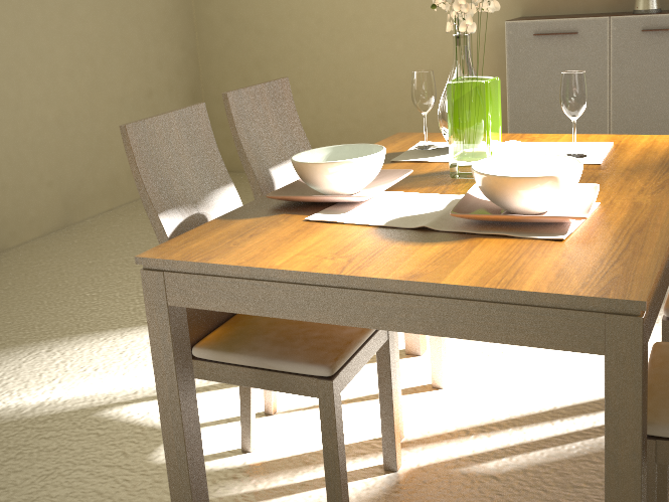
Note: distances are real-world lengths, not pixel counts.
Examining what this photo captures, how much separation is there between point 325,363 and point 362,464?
1.97ft

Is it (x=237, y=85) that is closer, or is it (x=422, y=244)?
(x=422, y=244)

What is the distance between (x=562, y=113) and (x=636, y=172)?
9.44ft

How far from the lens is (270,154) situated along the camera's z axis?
8.81 ft

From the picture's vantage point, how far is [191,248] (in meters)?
1.85

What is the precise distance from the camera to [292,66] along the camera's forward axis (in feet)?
19.8

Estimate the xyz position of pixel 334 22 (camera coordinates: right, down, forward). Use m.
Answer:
(0.00, -1.50, 5.80)

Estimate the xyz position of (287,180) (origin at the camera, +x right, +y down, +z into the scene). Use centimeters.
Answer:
(-14, -22, 272)

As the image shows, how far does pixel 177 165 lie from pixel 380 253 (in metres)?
0.72

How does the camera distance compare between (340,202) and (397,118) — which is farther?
(397,118)

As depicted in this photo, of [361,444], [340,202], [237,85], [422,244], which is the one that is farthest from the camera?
[237,85]

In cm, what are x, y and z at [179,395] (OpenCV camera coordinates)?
(-32, 30, 190)

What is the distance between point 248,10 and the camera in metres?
6.06

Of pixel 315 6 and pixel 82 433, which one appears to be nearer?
pixel 82 433

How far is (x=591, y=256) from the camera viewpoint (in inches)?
63.6

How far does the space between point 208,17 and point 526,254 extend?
5.01 meters

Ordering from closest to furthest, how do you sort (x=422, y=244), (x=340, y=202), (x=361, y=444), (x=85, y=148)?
(x=422, y=244) < (x=340, y=202) < (x=361, y=444) < (x=85, y=148)

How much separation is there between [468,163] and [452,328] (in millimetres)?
795

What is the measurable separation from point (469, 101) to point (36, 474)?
1608mm

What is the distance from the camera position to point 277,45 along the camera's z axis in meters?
6.05

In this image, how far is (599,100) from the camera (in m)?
4.87

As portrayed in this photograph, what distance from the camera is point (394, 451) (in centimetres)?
244

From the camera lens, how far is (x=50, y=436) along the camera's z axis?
2.82 meters
